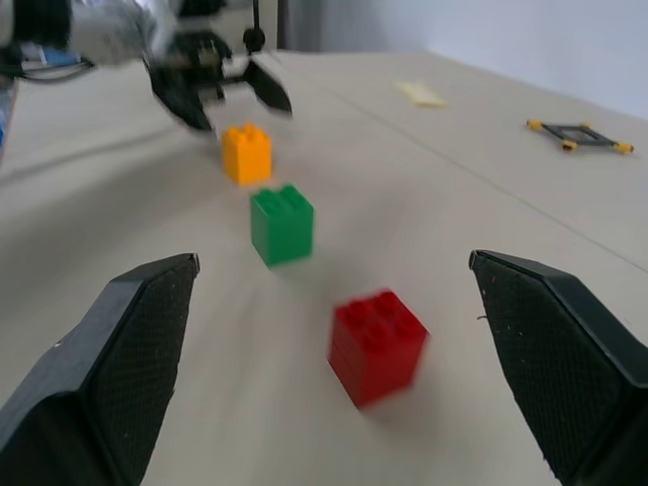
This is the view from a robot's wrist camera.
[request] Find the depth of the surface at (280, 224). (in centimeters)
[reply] approximately 24.2 centimeters
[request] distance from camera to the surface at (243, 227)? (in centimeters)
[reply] approximately 29.5 centimeters
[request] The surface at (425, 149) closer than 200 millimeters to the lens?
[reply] no
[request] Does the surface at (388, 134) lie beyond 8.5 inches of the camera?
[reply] yes
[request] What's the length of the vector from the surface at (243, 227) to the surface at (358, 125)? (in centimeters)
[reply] approximately 25.4 centimeters
